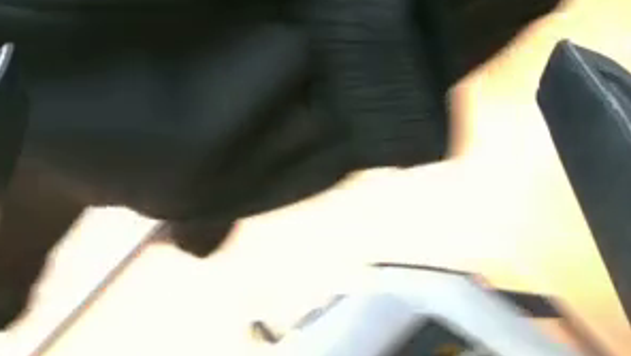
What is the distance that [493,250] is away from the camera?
54.13 inches

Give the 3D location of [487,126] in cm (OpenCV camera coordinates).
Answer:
(34.2, -10.8, 143.6)

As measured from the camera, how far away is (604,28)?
1.525 m

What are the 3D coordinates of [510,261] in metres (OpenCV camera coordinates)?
(0.363, 0.151, 1.376)

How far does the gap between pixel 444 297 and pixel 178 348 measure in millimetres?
479

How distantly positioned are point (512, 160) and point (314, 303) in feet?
1.600

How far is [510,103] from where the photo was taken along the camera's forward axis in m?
1.456

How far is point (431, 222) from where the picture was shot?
1.371 metres

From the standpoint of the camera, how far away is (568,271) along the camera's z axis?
1388 mm

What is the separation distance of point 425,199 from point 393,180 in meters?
0.070

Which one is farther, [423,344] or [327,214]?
[327,214]

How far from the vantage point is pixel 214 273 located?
1274 mm

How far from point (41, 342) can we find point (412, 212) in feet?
2.352

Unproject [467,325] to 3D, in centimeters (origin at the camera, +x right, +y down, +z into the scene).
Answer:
(21.9, 21.0, 107.2)

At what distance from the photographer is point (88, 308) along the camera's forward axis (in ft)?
4.063

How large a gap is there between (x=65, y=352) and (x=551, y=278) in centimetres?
89.9

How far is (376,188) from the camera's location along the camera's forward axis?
1372 mm

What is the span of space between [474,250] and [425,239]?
0.308 ft

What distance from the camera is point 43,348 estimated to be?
1203 millimetres
